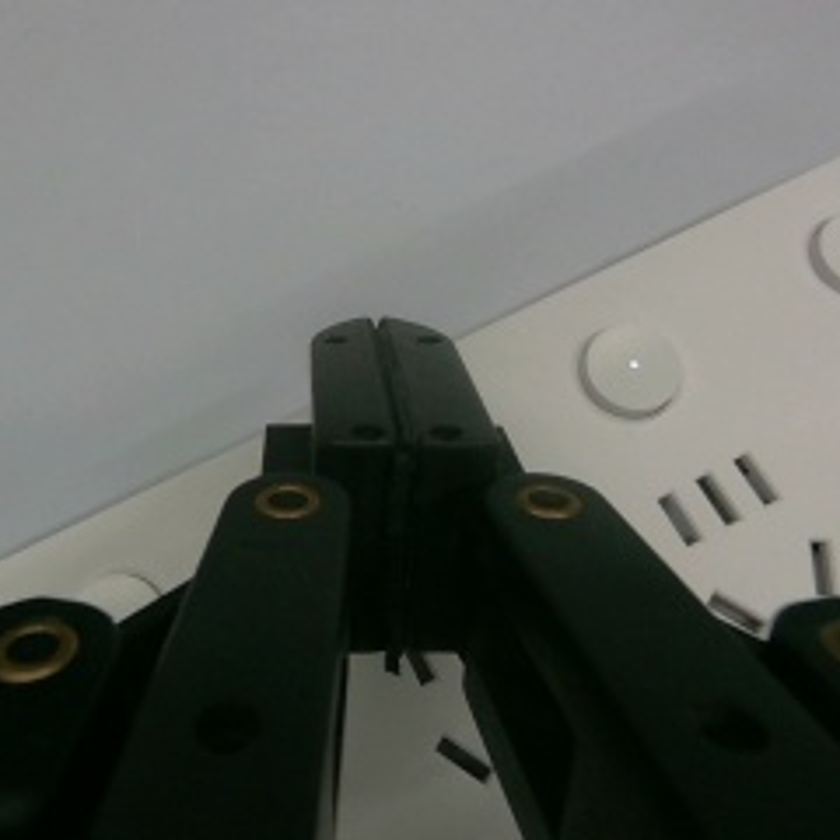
Query: For someone standing behind the camera and looking the same way, is the strip to their right or left?
Result: right
Query: Suppose a hand passes sideways just in front of the lens, blocking the strip earlier than the round button at [635, 365]. From which side, right or left, did it enter?
Result: right
Query: If the round button at [635, 365] were knocked straight sideways toward the farther of the photo's left and right edges, which edge would it head for, left or right?
Result: left
